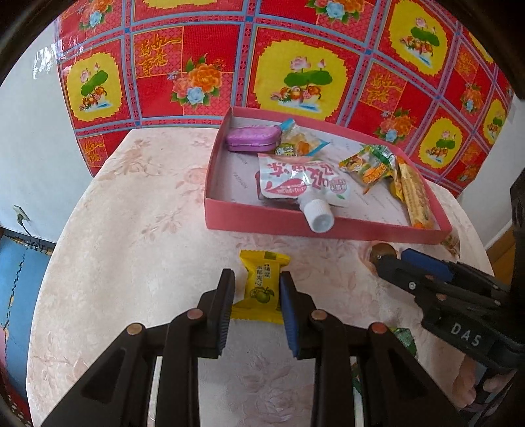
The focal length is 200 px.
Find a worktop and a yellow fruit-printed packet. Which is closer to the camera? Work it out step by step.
Worktop: pixel (131, 246), depth ≈ 13.0 cm
Yellow fruit-printed packet: pixel (261, 286), depth ≈ 10.8 cm
Compare the depths: 10.8 < 13.0
Closer to the camera: yellow fruit-printed packet
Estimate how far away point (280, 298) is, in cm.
10.8
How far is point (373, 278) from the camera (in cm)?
14.3
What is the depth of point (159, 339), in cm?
6.7
